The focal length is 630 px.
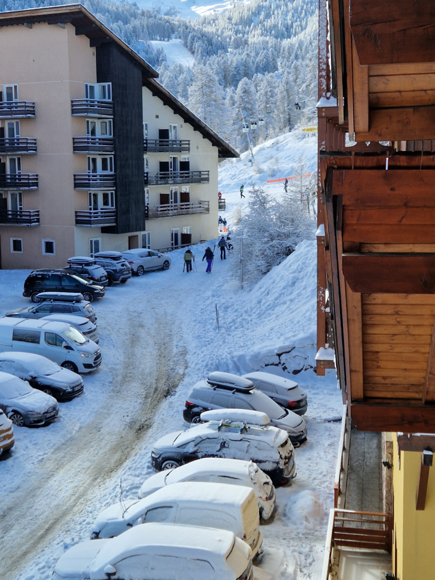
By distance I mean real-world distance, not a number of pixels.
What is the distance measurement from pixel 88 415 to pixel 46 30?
2880 cm

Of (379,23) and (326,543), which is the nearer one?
(379,23)

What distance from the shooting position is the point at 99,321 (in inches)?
1111

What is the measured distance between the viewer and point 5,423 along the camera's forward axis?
53.4 ft

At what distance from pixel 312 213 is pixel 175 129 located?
1266 centimetres

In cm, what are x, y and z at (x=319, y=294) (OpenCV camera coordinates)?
(189, 9, 1176)

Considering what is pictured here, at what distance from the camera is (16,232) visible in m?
42.1

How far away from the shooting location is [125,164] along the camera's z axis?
42062 millimetres

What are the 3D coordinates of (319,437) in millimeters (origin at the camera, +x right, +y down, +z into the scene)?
(2875, 4159, 17922)

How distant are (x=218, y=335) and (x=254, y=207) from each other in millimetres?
13019

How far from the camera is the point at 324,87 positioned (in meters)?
10.9

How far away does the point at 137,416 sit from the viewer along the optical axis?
64.1ft

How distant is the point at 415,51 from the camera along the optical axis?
3.47 meters

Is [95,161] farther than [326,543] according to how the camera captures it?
Yes

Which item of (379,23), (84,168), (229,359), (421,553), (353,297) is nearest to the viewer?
(379,23)

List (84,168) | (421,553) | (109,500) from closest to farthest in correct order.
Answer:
1. (421,553)
2. (109,500)
3. (84,168)

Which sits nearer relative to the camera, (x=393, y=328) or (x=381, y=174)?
(x=381, y=174)

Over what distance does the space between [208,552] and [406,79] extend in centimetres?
788

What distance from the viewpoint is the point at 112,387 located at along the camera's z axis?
2188cm

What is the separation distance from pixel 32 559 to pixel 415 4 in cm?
1212

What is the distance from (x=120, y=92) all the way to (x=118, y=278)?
13673mm

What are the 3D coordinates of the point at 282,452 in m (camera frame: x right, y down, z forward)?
(1.53, 3.81, 14.86)

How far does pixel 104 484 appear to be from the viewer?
50.1ft
